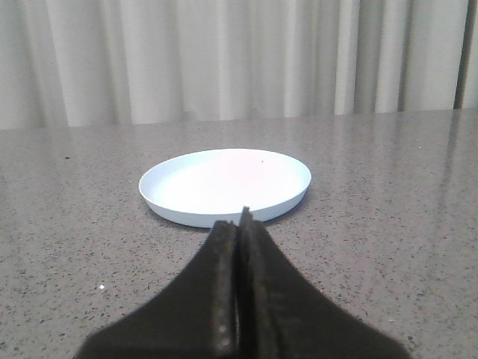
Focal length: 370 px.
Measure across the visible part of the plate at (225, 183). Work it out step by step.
Actual size: about 17.4 cm
Opposite edges: (143, 196), (311, 177)
Size in pixels = sqrt((311 - 143)^2 + (196 - 177)^2) = 169 px
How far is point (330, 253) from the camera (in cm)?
28.9
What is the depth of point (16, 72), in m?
0.717
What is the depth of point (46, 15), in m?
0.678
